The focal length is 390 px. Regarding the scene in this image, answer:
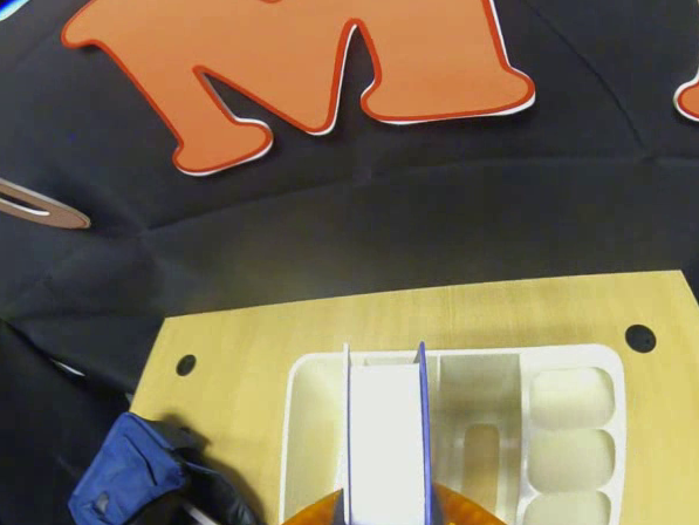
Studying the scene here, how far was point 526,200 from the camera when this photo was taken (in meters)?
0.412

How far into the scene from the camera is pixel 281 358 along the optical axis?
65.6 cm

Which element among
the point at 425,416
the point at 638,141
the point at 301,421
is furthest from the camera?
the point at 301,421

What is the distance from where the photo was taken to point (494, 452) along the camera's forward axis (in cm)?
40.9

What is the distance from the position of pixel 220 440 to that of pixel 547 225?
25.49 inches

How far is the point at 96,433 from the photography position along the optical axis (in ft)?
2.911

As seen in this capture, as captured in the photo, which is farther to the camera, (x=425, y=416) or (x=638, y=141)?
(x=638, y=141)

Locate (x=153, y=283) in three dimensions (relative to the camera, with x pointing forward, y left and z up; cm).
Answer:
(70.1, 39.8, -3.0)

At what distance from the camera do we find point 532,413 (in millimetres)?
297

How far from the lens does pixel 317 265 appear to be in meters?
0.599

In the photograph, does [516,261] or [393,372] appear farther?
[516,261]

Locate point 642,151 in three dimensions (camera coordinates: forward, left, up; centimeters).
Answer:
(29.5, -29.9, 15.5)

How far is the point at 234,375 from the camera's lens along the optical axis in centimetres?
66.5

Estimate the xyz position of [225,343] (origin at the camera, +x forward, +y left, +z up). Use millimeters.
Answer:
(735, 258, -181)

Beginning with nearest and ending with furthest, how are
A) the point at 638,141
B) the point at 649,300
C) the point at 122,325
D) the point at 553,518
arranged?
the point at 553,518, the point at 638,141, the point at 649,300, the point at 122,325

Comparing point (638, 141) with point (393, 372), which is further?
point (638, 141)

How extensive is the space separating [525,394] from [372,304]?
0.390 metres

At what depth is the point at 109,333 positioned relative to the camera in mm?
867

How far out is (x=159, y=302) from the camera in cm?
78.8

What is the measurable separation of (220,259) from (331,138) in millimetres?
329

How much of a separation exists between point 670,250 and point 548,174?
0.977 ft

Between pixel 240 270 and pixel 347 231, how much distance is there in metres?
0.223

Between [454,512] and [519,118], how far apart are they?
0.351m
